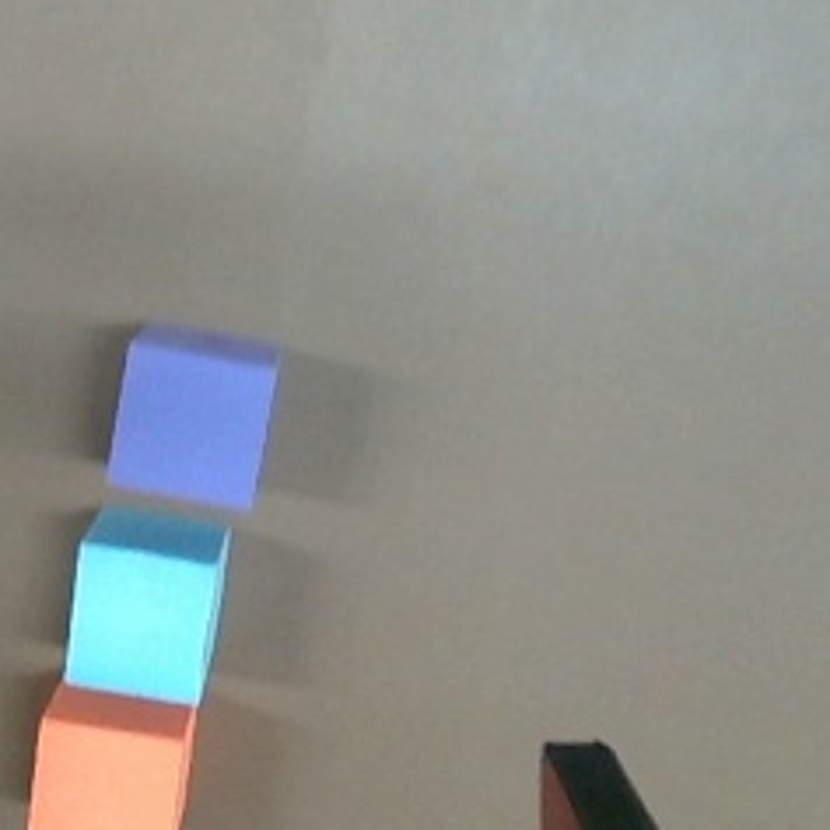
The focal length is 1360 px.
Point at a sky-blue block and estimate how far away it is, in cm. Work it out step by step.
Pixel: (148, 569)
Edge pixels: (132, 696), (160, 512)
Size in pixels = √((160 - 132)² + (696 - 512)²) = 186 px
Actual size ≈ 8.0 cm
Distance = focal length · actual size / size in pixels = 1360 · 8.0 / 186 = 58.5 cm
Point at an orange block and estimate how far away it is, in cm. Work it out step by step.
Pixel: (110, 751)
Edge pixels: (37, 766), (182, 790)
Size in pixels = √((182 - 37)² + (790 - 766)²) = 147 px
Actual size ≈ 6.3 cm
Distance = focal length · actual size / size in pixels = 1360 · 6.3 / 147 = 58.3 cm
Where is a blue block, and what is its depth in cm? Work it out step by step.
Pixel: (197, 390)
Edge pixels: (119, 401), (267, 429)
Size in pixels = √((267 - 119)² + (429 - 401)²) = 151 px
Actual size ≈ 6.1 cm
Distance = focal length · actual size / size in pixels = 1360 · 6.1 / 151 = 54.9 cm
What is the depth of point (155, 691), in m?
0.588
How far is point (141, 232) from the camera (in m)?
0.603
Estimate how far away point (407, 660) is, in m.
0.617
